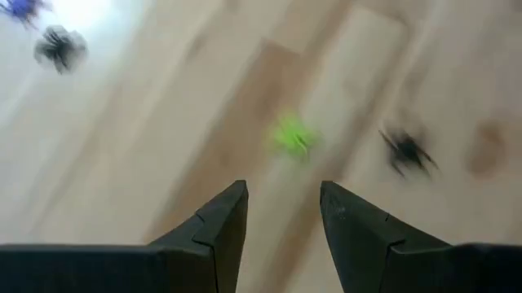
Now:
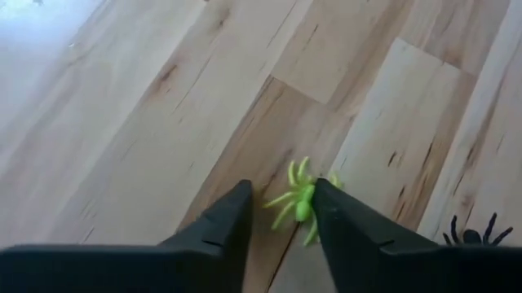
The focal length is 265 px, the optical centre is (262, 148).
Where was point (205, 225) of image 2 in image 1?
on the gripper
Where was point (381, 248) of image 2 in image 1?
on the gripper
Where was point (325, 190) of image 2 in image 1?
on the gripper
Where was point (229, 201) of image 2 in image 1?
on the gripper
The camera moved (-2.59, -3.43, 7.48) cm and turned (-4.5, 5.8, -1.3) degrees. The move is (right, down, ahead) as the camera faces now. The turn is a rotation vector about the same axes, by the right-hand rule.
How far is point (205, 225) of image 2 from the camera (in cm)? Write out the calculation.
Same point in image 1: it moves with the camera, so can't triangulate
Depth ≈ 6.6 cm
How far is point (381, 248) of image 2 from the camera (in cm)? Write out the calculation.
Same point in image 1: it moves with the camera, so can't triangulate
Depth ≈ 5.5 cm
